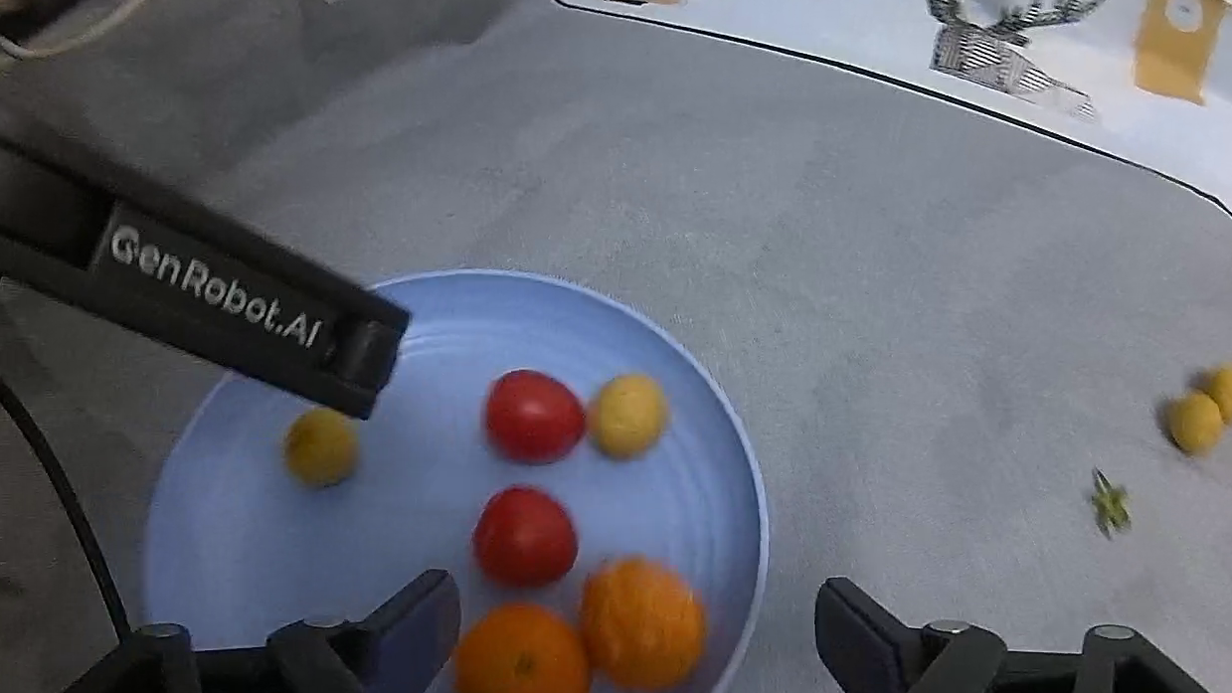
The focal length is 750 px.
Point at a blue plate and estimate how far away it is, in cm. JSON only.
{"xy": [246, 551], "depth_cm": 22.4}
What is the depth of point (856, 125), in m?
0.38
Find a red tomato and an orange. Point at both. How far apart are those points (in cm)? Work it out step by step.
Red tomato: at (527, 542), depth ≈ 21.4 cm
Orange: at (522, 672), depth ≈ 18.4 cm
Gap in the image plane ≈ 3.0 cm
Depth gap = 21.4 - 18.4 = 3.0 cm
Total distance = √(gap in the image plane² + depth gap²) = √(3.0² + 3.0²) = 4.2 cm
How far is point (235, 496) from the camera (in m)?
0.23
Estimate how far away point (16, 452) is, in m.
0.22
